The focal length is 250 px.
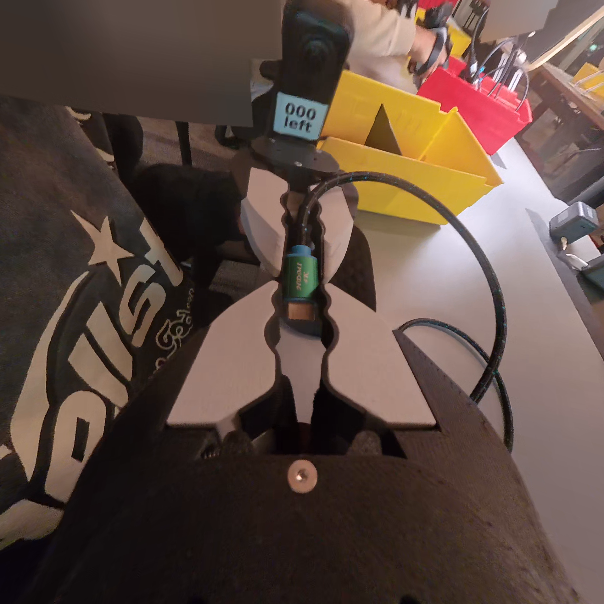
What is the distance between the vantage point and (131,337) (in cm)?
21.4

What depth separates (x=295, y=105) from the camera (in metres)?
0.191

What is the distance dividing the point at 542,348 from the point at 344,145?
0.408 meters

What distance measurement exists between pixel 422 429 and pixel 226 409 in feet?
0.164

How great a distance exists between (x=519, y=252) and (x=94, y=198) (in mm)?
651

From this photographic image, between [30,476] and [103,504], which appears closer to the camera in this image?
[103,504]

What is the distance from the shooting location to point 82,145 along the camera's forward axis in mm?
171

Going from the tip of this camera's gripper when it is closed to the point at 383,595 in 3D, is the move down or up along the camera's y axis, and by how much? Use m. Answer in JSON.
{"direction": "down", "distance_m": 0.051}

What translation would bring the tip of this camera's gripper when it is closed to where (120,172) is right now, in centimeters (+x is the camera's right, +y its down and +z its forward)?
(-20.4, -13.7, 14.0)

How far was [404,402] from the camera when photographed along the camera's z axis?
2.70 inches

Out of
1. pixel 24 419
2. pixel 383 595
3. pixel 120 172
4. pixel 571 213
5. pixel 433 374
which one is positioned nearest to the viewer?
pixel 383 595

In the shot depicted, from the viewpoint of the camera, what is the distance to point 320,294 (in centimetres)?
12.5

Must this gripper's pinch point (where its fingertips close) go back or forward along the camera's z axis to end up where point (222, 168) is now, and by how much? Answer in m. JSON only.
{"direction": "forward", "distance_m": 1.253}

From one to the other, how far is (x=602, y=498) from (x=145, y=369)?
1.672 ft

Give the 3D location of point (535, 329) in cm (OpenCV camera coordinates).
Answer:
(36.6, 4.3, 39.6)

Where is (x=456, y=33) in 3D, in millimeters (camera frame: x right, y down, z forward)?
(588, -1025, 966)

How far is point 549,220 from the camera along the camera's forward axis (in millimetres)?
606

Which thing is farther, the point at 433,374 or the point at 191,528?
the point at 433,374

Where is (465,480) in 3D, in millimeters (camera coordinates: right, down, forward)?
(34, 37, 53)

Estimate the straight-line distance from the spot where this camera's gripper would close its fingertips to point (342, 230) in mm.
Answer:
44

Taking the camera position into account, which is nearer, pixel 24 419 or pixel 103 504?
pixel 103 504

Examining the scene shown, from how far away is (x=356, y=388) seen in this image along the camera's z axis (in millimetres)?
72

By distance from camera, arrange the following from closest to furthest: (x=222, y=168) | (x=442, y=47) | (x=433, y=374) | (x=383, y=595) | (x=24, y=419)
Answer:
(x=383, y=595)
(x=433, y=374)
(x=24, y=419)
(x=442, y=47)
(x=222, y=168)

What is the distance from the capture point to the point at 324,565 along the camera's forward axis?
40 mm

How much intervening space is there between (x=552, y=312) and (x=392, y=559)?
0.568 metres

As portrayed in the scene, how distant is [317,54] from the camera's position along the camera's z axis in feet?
0.531

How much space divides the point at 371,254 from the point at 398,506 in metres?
0.354
